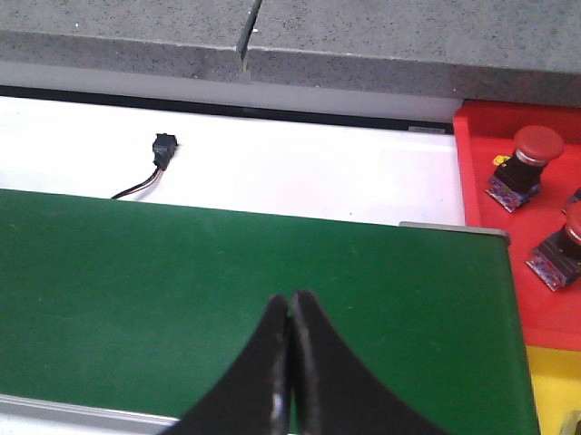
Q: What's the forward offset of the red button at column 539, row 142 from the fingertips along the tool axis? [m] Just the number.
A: 0.262
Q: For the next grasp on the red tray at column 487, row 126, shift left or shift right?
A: right
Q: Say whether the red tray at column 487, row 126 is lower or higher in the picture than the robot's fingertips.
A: higher
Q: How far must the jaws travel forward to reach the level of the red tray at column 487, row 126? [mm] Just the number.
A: 362
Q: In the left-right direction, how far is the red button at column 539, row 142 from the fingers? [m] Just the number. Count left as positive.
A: -0.198
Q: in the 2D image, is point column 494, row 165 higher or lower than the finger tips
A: higher
